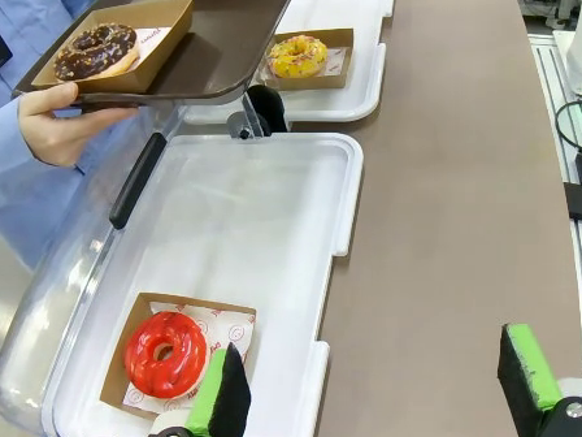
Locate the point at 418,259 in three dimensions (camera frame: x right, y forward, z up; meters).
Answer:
(0.141, 0.506, -0.045)

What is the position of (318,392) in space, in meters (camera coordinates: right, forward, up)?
(0.024, 0.406, -0.157)

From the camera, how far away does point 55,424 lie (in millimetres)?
396

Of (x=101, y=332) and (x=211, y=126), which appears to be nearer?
(x=101, y=332)

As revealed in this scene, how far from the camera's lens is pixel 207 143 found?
62.9 centimetres

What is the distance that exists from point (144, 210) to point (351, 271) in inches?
10.48

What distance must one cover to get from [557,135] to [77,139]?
821 mm

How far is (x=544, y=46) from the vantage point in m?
0.945

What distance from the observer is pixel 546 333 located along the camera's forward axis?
43.1 cm

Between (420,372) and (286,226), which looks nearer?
(420,372)

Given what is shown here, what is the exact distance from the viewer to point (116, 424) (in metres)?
0.406

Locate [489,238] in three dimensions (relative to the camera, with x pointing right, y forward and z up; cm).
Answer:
(22.9, 51.2, -2.4)

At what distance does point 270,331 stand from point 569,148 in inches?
26.83

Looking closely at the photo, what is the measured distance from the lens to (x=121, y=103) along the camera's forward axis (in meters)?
0.440

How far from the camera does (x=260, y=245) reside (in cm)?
52.4

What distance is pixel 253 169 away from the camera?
0.595m

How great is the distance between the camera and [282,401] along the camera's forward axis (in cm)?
41.3

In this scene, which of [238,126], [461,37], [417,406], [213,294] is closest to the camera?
[417,406]

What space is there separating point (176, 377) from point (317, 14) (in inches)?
27.91

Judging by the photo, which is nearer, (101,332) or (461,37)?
(101,332)

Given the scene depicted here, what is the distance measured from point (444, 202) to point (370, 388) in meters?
0.248

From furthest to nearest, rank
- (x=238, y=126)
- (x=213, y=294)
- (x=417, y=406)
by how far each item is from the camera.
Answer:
1. (x=238, y=126)
2. (x=213, y=294)
3. (x=417, y=406)

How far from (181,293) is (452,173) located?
0.364 metres
